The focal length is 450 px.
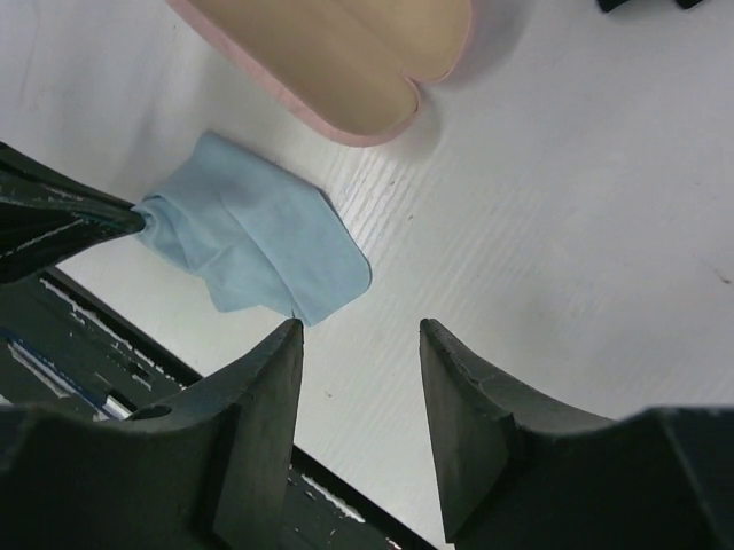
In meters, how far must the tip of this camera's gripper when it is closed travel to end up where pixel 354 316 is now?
0.10

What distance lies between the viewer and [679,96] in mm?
189

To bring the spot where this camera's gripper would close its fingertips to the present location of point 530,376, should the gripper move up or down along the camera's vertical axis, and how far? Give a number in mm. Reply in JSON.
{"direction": "down", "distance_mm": 34}

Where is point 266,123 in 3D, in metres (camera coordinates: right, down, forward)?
(-0.057, -0.088, 0.255)

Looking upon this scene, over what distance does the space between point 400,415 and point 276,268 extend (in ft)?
0.37

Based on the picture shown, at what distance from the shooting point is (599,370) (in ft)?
0.71

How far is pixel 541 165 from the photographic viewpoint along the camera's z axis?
8.32 inches

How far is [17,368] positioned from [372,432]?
0.953 feet

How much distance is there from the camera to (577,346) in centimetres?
21.8

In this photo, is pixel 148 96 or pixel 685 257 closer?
pixel 685 257

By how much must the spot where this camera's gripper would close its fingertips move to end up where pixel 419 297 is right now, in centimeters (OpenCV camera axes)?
(3.0, -0.6, 9.1)

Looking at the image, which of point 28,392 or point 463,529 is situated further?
point 28,392

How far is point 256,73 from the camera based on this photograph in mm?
198

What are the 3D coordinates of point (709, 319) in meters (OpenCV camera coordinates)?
(0.153, 0.019, 0.198)

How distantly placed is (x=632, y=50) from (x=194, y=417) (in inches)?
8.78

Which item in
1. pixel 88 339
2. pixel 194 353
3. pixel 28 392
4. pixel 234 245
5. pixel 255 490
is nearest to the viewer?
pixel 255 490

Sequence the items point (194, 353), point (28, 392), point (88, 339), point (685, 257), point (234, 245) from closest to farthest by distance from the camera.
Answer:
1. point (685, 257)
2. point (234, 245)
3. point (194, 353)
4. point (88, 339)
5. point (28, 392)

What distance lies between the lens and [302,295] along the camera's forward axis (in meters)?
0.26

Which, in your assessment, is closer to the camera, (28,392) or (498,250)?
(498,250)

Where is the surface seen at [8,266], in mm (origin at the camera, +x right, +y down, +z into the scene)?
(-187, -5, 231)

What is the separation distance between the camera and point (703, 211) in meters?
0.19

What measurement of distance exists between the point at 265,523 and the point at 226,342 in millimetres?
206

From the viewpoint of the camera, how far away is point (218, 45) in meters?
0.20

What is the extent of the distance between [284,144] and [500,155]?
11.8 cm

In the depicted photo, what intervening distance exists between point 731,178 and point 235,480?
0.732ft

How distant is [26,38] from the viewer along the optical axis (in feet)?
1.00

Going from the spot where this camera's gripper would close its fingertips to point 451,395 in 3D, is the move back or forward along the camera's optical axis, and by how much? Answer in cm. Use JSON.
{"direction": "back", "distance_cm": 4.9}
